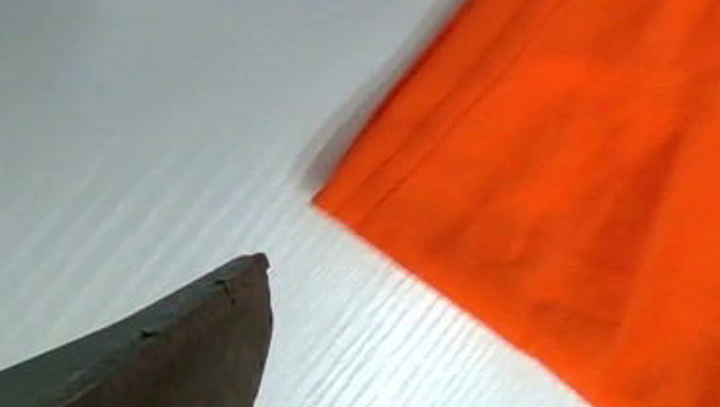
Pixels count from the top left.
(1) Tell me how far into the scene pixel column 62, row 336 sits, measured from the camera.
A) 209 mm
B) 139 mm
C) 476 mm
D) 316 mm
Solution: A) 209 mm
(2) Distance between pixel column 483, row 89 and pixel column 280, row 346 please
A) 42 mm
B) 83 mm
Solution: B) 83 mm
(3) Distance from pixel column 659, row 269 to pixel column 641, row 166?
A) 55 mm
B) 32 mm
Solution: B) 32 mm
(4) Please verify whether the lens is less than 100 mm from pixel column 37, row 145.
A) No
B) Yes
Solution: A) No
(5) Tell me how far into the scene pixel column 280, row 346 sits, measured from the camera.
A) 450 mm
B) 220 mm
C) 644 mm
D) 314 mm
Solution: B) 220 mm
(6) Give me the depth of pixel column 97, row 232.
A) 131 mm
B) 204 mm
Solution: B) 204 mm
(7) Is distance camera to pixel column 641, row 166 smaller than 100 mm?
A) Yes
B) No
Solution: B) No
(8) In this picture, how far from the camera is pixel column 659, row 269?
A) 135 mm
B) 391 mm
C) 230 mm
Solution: C) 230 mm
